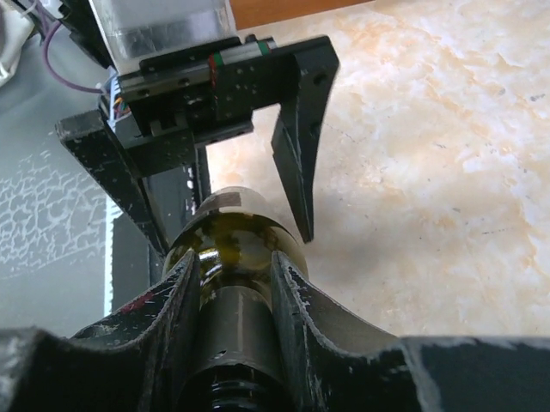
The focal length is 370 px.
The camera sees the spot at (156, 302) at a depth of 0.090 m.
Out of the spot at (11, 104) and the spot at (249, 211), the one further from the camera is the spot at (11, 104).
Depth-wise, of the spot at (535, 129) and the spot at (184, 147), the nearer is the spot at (184, 147).
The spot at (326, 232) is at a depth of 0.348 m.
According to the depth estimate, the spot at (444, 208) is 0.317 m from the camera.
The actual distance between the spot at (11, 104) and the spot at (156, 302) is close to 0.763 m.
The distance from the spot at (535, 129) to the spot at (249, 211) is 0.261 m.
